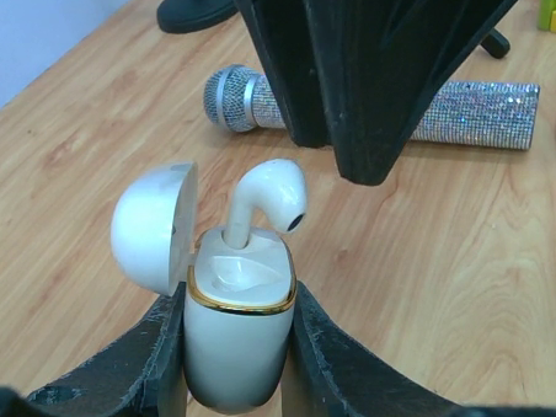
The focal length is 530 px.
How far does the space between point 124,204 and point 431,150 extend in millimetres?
291

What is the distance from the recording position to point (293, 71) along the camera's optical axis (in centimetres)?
13.8

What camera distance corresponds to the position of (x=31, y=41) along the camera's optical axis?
597mm

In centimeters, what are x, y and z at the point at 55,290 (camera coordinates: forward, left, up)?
(34.5, 14.9, -5.5)

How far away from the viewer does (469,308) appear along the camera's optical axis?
0.269 metres

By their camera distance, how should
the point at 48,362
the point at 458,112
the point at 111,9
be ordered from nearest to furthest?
the point at 48,362
the point at 458,112
the point at 111,9

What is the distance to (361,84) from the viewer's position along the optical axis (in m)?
0.112

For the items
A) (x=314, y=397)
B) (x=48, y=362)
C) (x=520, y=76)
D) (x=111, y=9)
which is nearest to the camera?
(x=314, y=397)

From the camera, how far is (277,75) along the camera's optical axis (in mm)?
137

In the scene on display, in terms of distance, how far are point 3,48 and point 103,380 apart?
1.960 ft

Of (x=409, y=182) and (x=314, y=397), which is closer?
(x=314, y=397)

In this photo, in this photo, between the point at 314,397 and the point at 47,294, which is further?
the point at 47,294

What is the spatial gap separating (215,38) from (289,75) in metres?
0.455

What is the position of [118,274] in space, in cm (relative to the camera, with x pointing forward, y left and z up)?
(34.3, 10.5, -4.4)

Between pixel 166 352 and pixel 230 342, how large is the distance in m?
0.012

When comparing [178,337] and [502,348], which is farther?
[502,348]

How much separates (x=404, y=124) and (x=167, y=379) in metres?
0.081

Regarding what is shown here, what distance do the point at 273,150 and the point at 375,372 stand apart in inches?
12.64

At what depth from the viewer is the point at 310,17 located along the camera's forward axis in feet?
0.350

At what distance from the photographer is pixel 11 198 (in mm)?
438

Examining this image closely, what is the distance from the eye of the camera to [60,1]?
626mm

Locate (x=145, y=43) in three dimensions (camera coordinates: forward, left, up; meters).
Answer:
(0.600, 0.151, 0.187)

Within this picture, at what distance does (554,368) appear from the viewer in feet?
0.779
